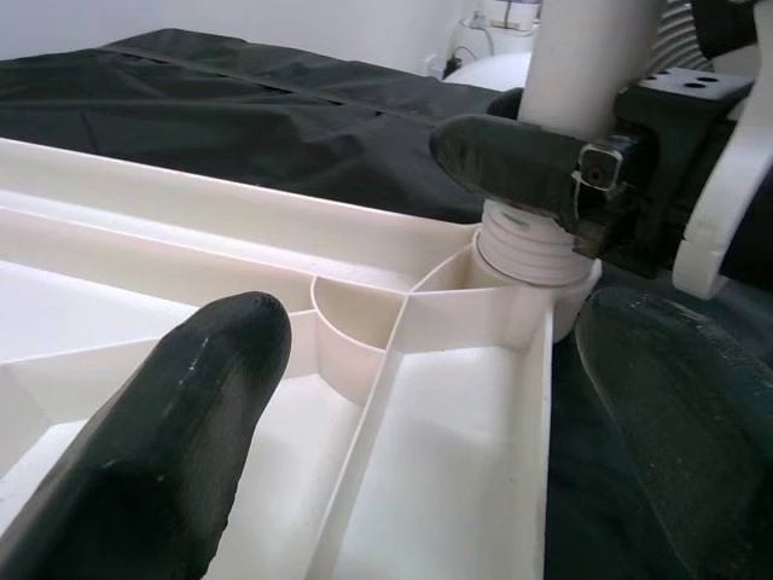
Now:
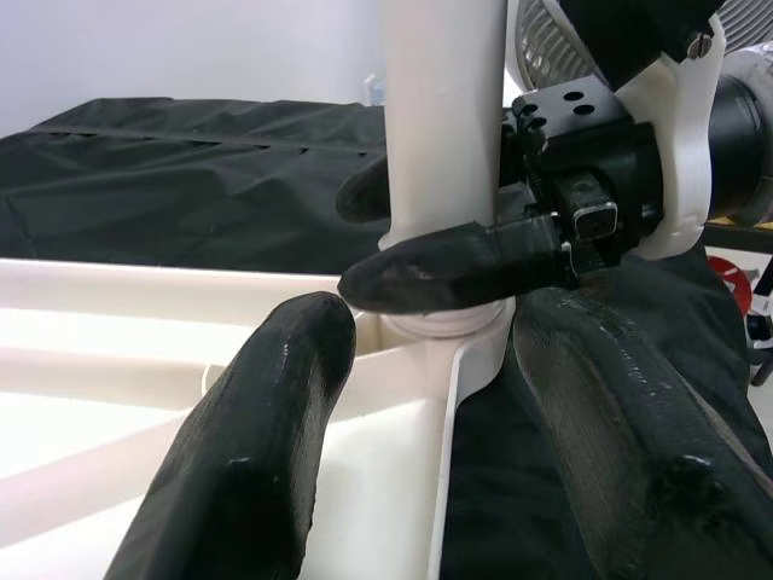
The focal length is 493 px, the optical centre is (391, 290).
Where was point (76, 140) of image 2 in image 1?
[149, 65]
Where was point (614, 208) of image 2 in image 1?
moved
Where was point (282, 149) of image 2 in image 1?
[355, 108]
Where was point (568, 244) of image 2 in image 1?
moved
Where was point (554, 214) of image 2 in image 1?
moved
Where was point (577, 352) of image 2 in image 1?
on the gripper
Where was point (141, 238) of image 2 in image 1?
[214, 169]
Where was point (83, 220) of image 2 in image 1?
[156, 142]
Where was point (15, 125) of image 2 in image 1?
[90, 40]
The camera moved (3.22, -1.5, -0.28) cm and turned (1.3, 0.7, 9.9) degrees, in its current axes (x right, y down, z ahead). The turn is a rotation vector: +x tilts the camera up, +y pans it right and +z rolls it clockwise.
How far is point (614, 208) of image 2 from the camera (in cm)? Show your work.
In image 1: it moved, so can't triangulate
Depth ≈ 13.8 cm
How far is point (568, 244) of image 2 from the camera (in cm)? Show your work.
In image 1: it moved, so can't triangulate
Depth ≈ 14.4 cm
